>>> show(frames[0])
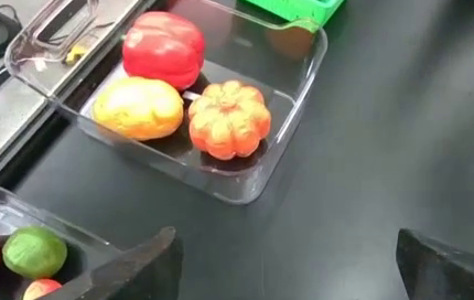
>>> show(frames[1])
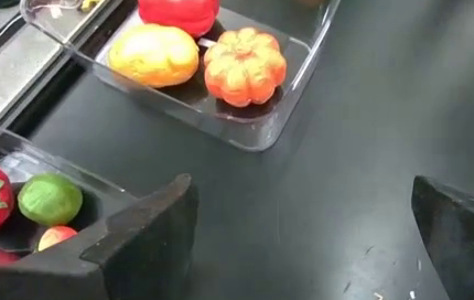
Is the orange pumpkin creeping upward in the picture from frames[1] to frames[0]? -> No
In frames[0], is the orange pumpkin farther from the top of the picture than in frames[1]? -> Yes
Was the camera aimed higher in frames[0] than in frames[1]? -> Yes
